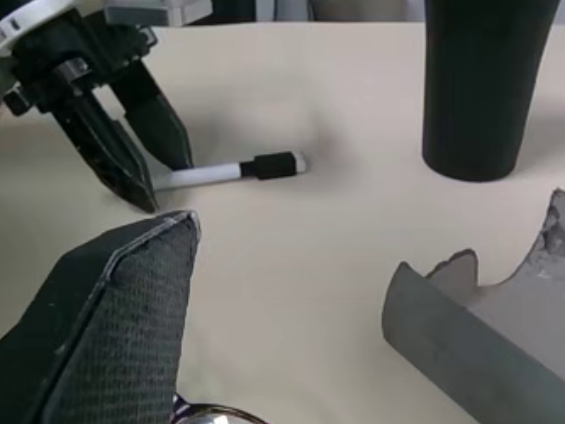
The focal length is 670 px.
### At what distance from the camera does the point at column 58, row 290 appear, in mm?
75 mm

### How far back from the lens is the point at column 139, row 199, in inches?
14.2 in

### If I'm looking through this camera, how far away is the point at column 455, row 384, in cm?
24.3 cm

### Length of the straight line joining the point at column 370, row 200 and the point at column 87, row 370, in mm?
315 mm

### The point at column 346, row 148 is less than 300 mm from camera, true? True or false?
False

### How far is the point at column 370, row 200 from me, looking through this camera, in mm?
374 mm

